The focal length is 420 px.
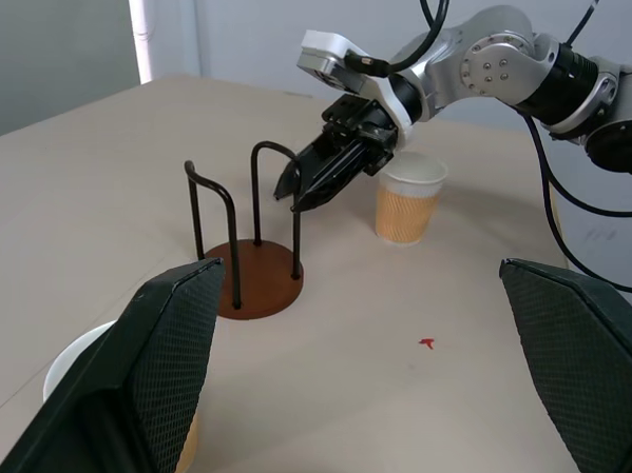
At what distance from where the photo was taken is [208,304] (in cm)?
9.2

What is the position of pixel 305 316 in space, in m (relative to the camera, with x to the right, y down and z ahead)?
(-0.009, 0.070, 0.362)

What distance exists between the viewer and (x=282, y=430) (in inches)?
11.05

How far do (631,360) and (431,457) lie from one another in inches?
9.63

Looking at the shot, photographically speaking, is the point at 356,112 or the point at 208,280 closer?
the point at 208,280

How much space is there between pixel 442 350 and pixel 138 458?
307mm

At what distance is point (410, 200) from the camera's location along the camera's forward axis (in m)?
0.409

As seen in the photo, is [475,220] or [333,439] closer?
[333,439]

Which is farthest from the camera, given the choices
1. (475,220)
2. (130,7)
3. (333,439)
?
(130,7)

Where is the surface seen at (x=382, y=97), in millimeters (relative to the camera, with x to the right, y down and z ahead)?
(51, -107, 320)

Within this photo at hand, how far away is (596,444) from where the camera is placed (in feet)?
0.223

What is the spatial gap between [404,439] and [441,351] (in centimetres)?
8.4

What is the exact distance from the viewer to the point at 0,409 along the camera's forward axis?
286 mm

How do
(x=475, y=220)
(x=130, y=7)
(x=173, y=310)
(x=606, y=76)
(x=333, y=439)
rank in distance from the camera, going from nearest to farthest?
(x=173, y=310) → (x=333, y=439) → (x=606, y=76) → (x=475, y=220) → (x=130, y=7)

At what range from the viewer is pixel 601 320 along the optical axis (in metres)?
0.068

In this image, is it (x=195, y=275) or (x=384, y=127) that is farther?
(x=384, y=127)

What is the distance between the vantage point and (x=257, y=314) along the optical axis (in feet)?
1.170

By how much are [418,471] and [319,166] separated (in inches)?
9.30

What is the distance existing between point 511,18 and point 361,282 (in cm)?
25.2

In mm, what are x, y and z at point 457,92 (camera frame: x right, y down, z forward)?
(121, -124, 357)

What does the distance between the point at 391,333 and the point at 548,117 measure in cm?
22.7

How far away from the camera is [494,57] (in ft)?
1.057

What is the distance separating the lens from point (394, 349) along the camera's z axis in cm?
33.6
